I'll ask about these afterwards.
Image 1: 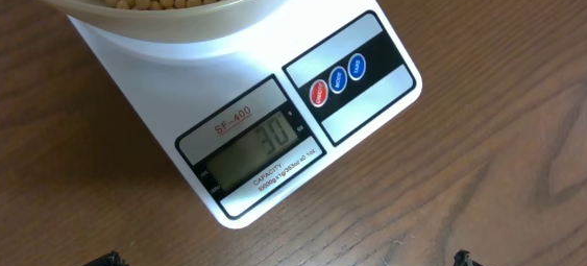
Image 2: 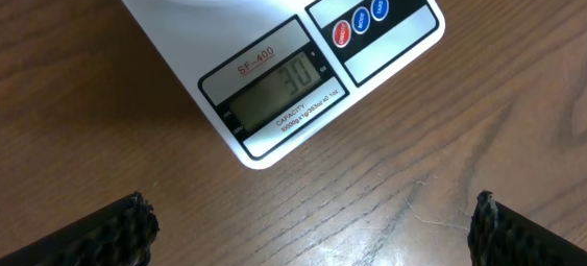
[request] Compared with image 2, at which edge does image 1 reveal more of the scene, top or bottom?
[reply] top
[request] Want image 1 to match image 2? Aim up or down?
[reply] down
